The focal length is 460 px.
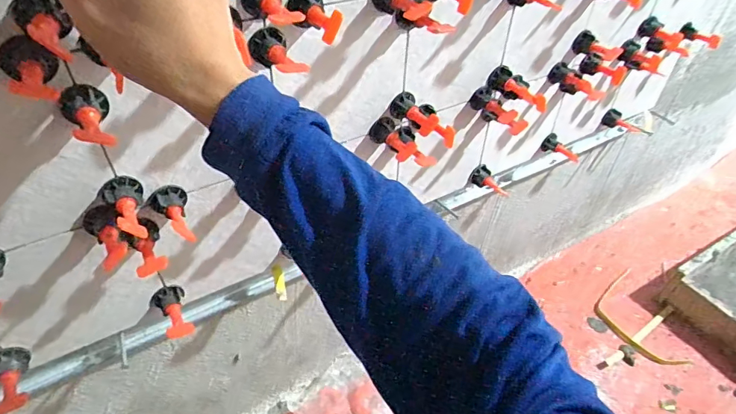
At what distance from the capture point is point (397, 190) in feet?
0.904

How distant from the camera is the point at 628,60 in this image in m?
0.712

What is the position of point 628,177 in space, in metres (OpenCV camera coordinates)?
(0.625, -0.071, 1.092)

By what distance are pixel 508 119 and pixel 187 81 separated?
422 millimetres

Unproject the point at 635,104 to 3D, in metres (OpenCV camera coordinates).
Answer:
(0.495, -0.188, 0.844)

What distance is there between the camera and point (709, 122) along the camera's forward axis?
1154 millimetres

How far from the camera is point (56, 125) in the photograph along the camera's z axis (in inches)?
13.55

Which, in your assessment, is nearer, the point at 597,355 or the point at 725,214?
the point at 597,355

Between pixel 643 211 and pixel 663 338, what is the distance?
38.3 cm

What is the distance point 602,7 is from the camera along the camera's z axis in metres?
0.616

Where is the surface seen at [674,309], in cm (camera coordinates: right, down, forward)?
(65.4, 21.9, 97.4)

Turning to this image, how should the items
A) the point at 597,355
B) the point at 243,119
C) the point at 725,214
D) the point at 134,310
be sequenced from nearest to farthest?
1. the point at 243,119
2. the point at 134,310
3. the point at 597,355
4. the point at 725,214

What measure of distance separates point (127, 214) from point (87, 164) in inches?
2.02

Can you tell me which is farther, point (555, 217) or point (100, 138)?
point (555, 217)

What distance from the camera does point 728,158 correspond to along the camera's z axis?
1.487 m

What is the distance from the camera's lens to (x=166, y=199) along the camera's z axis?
0.419 meters

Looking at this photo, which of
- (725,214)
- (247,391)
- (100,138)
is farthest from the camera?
(725,214)

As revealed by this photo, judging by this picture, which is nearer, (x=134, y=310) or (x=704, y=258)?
(x=134, y=310)

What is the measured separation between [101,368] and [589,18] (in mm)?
763

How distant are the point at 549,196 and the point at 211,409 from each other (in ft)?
2.414

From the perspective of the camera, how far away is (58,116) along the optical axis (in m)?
0.341

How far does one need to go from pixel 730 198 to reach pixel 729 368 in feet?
2.122

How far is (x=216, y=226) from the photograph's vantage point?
48.6 centimetres
